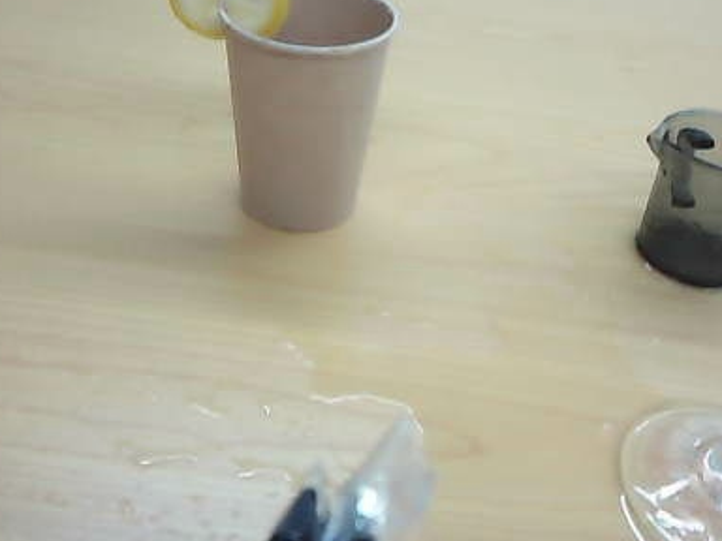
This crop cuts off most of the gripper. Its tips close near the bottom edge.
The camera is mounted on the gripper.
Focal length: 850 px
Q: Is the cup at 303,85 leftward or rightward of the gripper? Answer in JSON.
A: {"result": "left"}
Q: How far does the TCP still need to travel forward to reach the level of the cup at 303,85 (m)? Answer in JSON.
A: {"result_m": 0.236}
